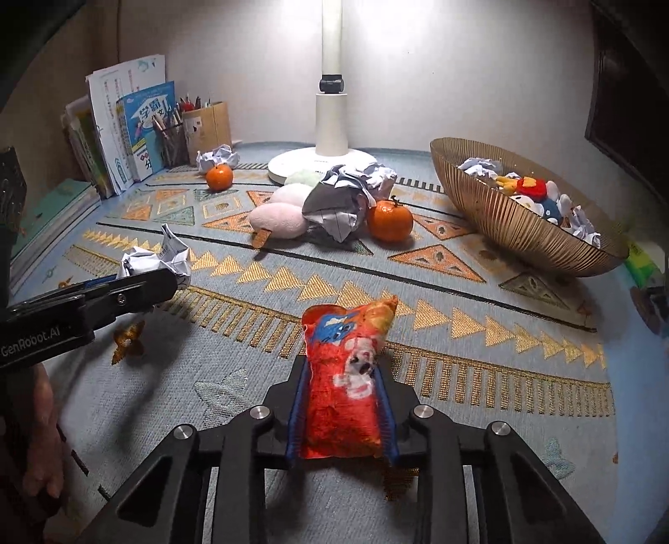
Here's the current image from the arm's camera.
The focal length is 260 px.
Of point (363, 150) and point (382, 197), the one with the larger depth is point (363, 150).
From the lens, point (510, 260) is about 21.4cm away.
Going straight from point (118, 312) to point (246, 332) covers 8.2cm.
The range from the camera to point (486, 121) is 28.1cm.
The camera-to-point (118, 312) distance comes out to 9.4cm.
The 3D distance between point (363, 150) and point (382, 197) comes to 21.7cm.
